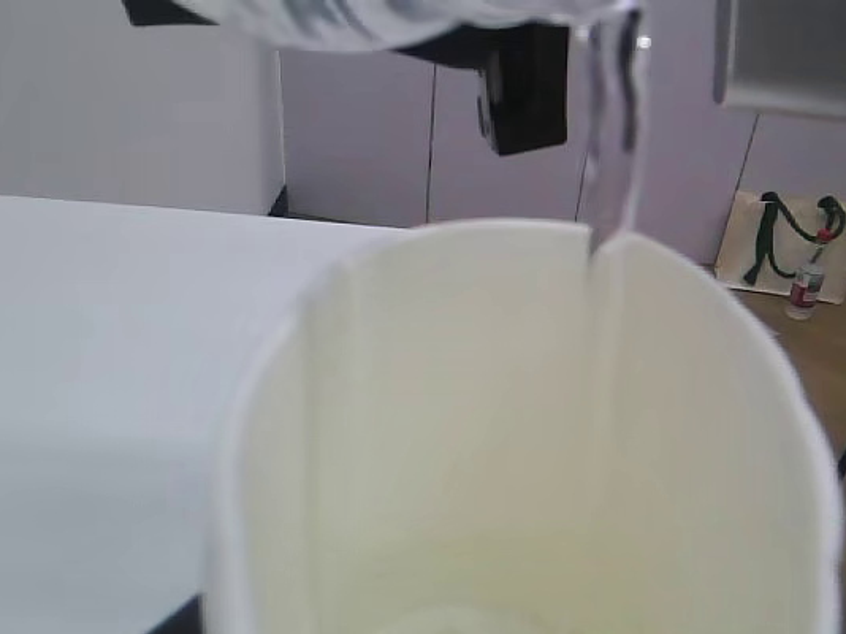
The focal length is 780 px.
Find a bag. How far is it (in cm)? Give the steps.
Location: (791, 238)
Endpoints: (785, 295), (799, 198)
Apparent size = sqrt((799 - 785)^2 + (295 - 198)^2) = 98 px
Actual size: about 26.8 cm
Depth = focal length * actual size / apparent size = 780 * 26.8 / 98 = 213.3 cm
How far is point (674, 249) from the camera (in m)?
2.18
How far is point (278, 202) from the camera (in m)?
1.85
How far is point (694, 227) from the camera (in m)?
2.16
